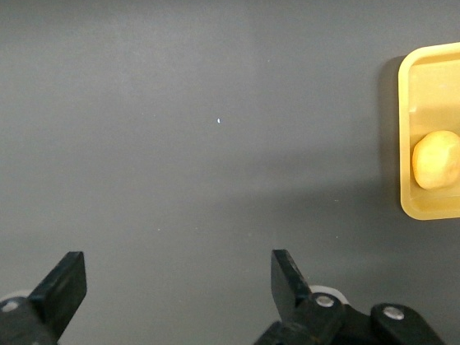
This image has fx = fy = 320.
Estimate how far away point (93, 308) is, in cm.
60.5
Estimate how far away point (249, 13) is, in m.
0.49
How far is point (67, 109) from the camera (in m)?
0.54
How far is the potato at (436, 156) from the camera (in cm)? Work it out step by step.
Actual size ≈ 8.3 cm
Edges: (436, 132), (436, 188)
Apparent size = 188 - 132 = 56 px
Distance = focal length * actual size / apparent size = 320 * 8.3 / 56 = 47.4 cm
